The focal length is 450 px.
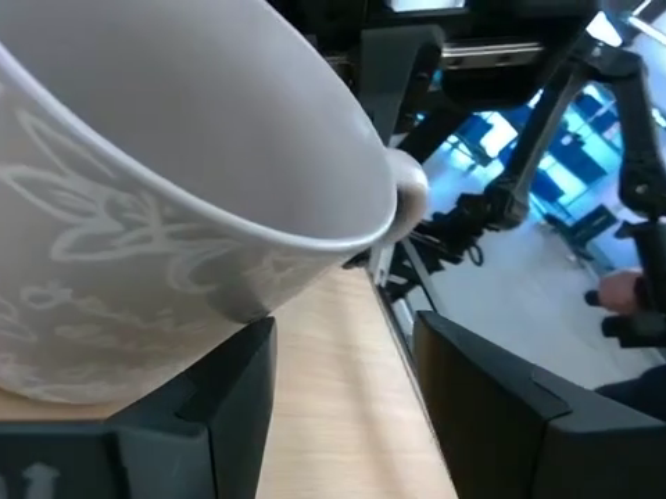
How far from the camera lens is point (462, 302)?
2813 millimetres

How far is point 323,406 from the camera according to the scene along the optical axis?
7.13 inches

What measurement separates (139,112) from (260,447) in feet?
0.343

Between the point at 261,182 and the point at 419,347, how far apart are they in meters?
0.069

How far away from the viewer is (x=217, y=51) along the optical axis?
12.9 cm

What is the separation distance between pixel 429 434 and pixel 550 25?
0.591 feet

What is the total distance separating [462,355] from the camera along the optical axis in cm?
8.1

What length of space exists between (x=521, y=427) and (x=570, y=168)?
13.221 feet

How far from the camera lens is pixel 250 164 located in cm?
13.8

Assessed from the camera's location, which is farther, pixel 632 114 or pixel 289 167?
pixel 632 114

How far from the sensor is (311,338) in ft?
0.669

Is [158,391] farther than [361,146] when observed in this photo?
No

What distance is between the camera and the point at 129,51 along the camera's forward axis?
4.88 inches

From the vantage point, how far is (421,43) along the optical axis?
0.165 metres

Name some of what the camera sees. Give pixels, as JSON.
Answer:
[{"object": "white patterned mug", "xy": [115, 194]}]

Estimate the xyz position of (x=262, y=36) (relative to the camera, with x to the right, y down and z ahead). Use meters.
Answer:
(-0.020, -0.060, 0.126)

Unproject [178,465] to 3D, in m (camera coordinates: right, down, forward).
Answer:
(-0.017, 0.023, 0.046)

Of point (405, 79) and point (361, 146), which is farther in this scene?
point (405, 79)
